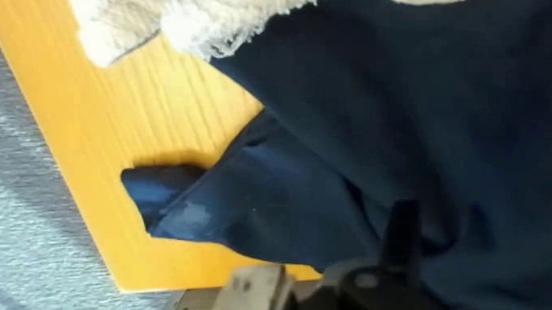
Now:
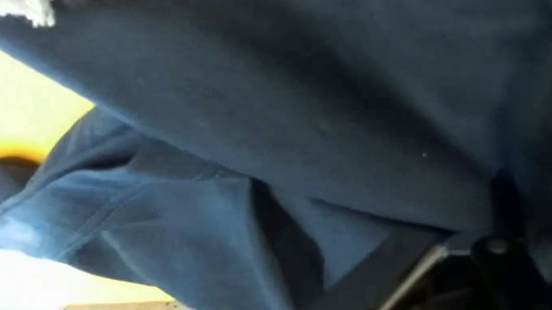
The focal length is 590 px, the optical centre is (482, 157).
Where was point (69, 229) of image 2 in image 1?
[238, 206]
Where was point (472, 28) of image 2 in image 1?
out of view
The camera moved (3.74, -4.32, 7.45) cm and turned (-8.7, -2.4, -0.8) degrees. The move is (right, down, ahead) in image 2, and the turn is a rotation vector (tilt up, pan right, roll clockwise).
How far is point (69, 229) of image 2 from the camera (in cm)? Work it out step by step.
Same point in image 1: (238, 206)
Lens distortion: small
With the camera's turn undone = (238, 206) rotated by (8.7, 2.4, 0.8) degrees = (267, 113)
Shift in x = 267 − 69 = 198 px
Pixels from centre = 267 − 482 = -215 px
Depth = (focal length × move right − pixels from centre × move ahead) / shift = (590 × 3.74 − (-215) × 7.45) / 198 = (2206.6 − (-1601.75)) / 198 = 3808.35 / 198 = 19.2 cm
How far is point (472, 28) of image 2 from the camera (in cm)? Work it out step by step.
Same point in image 1: out of view, so can't triangulate
Depth ≈ 13.2 cm
